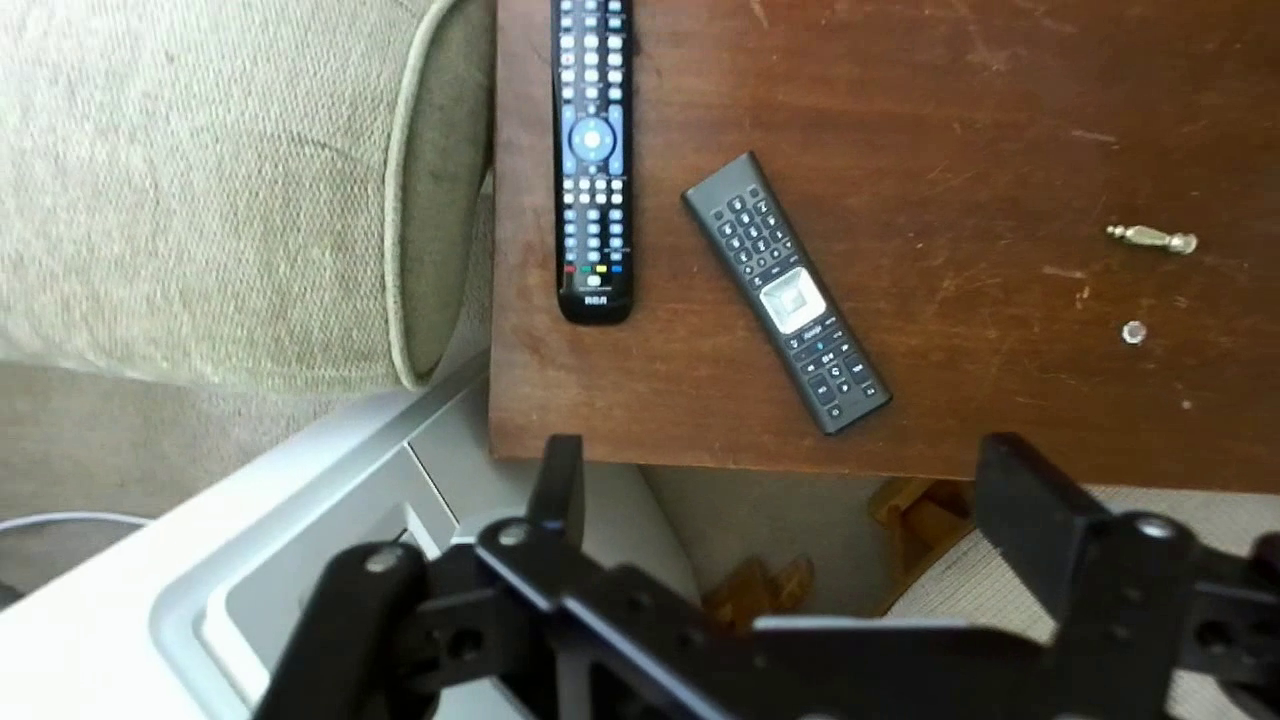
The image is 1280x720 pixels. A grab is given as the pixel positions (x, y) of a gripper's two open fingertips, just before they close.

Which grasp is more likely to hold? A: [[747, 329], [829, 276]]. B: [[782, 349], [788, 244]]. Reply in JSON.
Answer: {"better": "A", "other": "too_narrow"}

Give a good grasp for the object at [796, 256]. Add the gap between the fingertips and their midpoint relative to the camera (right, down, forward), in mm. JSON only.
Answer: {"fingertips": [[739, 324], [831, 269]], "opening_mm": 69, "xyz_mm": [91, -44, 480]}

